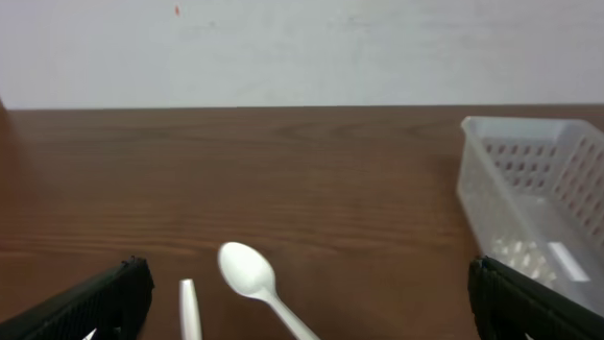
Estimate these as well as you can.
How far left/right must the TCP travel to sit in line with the white spoon at column 246, row 269, in centimeters? No need to be exact. Just the number. Use signs: + is right.
-5

Fingertips to the white plastic utensil handle at column 191, row 326: how far, in centimeters? No need to be exact. Just the number.
21

How far forward must the end effector still travel before its fingertips draw level with the white spoon at column 246, row 269, in centimeters? No need to be exact. Just the number.
15

